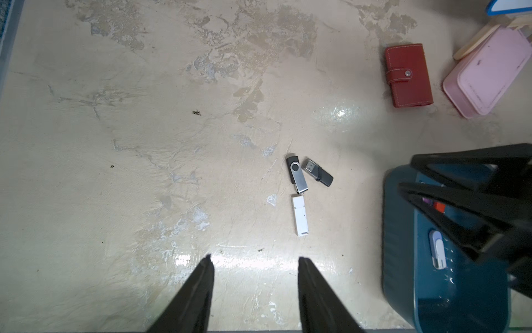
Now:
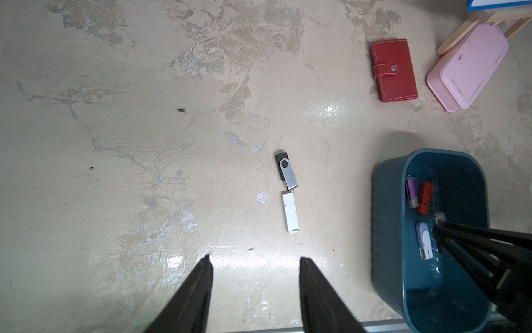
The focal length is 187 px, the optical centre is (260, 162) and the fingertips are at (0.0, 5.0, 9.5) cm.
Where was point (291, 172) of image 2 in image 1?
[302, 176]
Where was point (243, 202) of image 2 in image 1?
[254, 203]
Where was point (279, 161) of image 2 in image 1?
[290, 164]
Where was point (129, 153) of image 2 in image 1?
[147, 153]
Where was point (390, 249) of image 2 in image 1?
[402, 256]
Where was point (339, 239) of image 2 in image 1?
[348, 244]
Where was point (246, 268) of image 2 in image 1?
[255, 268]
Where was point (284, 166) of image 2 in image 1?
[295, 169]
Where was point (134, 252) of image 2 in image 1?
[149, 247]
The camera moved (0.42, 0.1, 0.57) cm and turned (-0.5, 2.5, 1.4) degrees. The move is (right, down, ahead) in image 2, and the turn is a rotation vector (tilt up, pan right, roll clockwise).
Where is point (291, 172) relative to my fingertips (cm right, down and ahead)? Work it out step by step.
Same point in image 1: (302, 176)
Lens distortion: small
Corrected for the turn = (302, 176) rotated by (0.5, -2.5, -1.4) degrees = (294, 173)
Shift in x = 294 - 291 = 3 px, too small to triangulate
Depth: about 28.4 cm
Right of the camera = (x - centre x) * depth / focal length = (291 - 260) * 28.4 / 187 = 4.7 cm
Down from the camera = (y - centre y) * depth / focal length = (172 - 162) * 28.4 / 187 = 1.5 cm
From the fingertips = (right, down, depth) - fingertips = (4.7, 1.5, 28.4) - (0.0, 5.0, 9.5) = (4.7, -3.5, 18.9) cm
Is that point where the fingertips would close? no
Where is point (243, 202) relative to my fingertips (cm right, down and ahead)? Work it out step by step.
Same point in image 1: (254, 203)
Lens distortion: small
Corrected for the turn = (254, 203) rotated by (0.5, -2.5, -1.4) degrees = (247, 202)
Shift in x = 247 - 243 = 4 px, too small to triangulate
Depth: about 27.5 cm
Right of the camera: about -2.5 cm
Down from the camera: about 5.4 cm
From the fingertips = (right, down, depth) - fingertips = (-2.5, 5.4, 27.5) - (0.0, 5.0, 9.5) = (-2.5, 0.4, 18.0) cm
Is that point where the fingertips would close? no
